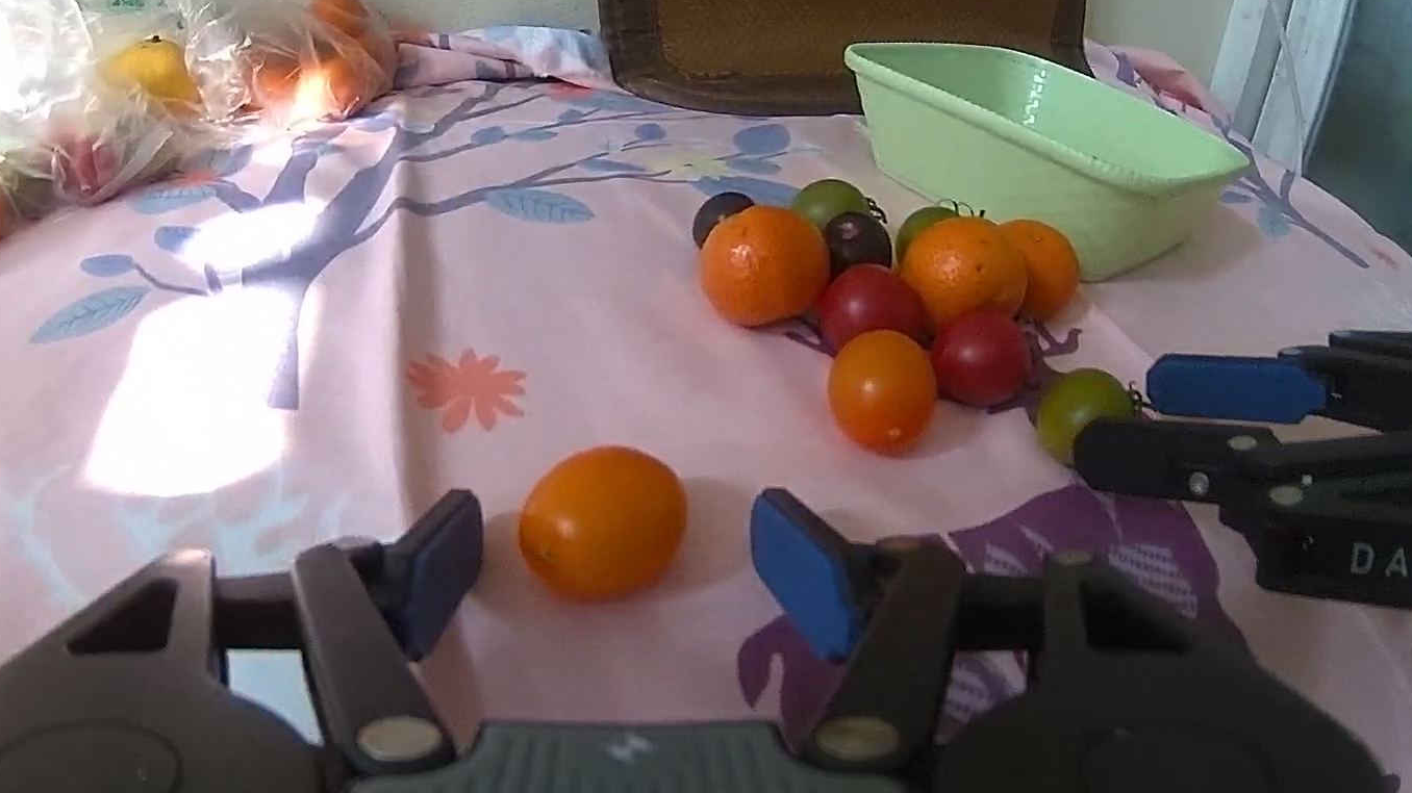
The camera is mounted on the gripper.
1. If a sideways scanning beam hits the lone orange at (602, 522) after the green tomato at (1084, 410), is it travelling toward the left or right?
left
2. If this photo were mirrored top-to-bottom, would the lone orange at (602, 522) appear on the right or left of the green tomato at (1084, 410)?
left
